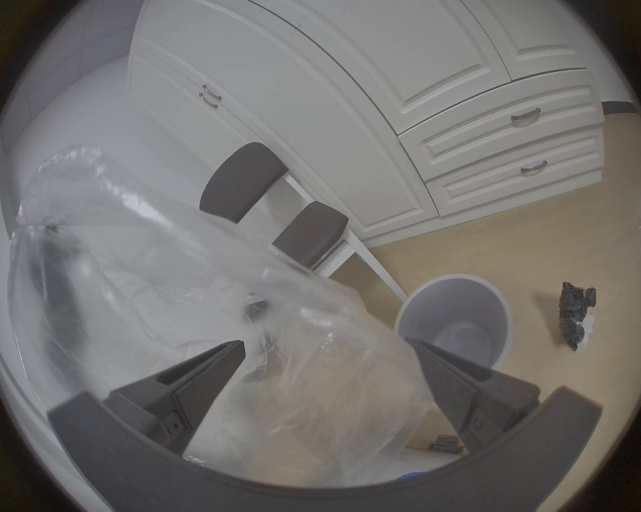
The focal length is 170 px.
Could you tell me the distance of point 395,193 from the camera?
2.011 feet

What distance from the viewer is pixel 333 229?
1.228 ft

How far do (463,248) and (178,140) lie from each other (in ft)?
4.868

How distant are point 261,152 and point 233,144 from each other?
0.690 feet

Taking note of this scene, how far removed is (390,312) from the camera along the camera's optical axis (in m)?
0.621

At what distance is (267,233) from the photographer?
1.157 meters

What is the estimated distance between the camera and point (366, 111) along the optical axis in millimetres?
413

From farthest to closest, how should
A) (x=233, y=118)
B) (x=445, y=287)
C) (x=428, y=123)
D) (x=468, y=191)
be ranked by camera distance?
(x=233, y=118), (x=468, y=191), (x=428, y=123), (x=445, y=287)

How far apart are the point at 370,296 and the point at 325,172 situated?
556 mm

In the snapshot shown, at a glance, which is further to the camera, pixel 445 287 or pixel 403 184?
pixel 403 184

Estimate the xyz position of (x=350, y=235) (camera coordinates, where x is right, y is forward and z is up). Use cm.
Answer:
(7.3, 40.7, 5.0)

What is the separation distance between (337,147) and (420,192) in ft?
1.124

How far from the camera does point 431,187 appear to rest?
52.8cm

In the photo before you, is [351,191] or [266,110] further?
[351,191]

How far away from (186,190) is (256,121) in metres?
0.556

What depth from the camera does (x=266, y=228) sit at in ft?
3.640

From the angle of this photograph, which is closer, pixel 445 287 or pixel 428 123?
pixel 445 287

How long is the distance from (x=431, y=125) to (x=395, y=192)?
0.901 feet

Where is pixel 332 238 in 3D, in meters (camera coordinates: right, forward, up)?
(0.028, 0.375, 0.039)

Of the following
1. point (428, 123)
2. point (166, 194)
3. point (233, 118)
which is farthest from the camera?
point (166, 194)

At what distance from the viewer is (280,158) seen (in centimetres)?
64.6

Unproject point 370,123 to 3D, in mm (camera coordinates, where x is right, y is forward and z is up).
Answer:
(154, 440, 407)

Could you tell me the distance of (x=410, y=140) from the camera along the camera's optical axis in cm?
42.8
